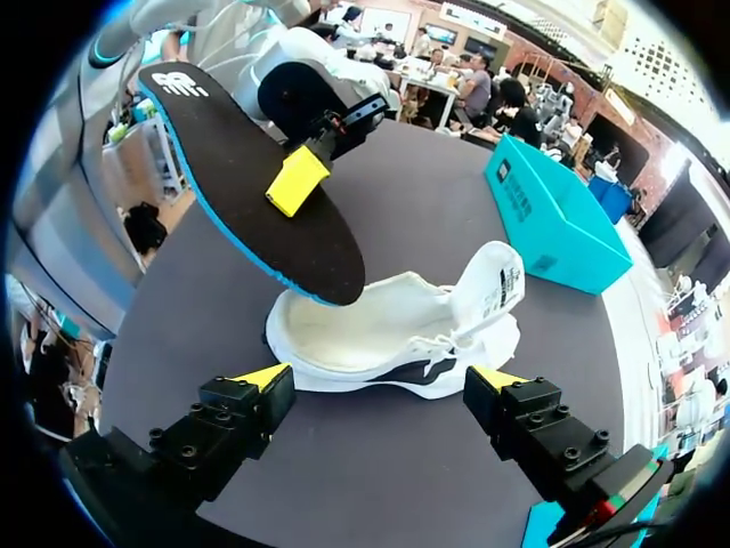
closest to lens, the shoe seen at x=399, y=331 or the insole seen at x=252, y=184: the insole
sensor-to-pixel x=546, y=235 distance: 328 millimeters
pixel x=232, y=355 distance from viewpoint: 236 millimeters
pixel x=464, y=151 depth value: 667 millimeters
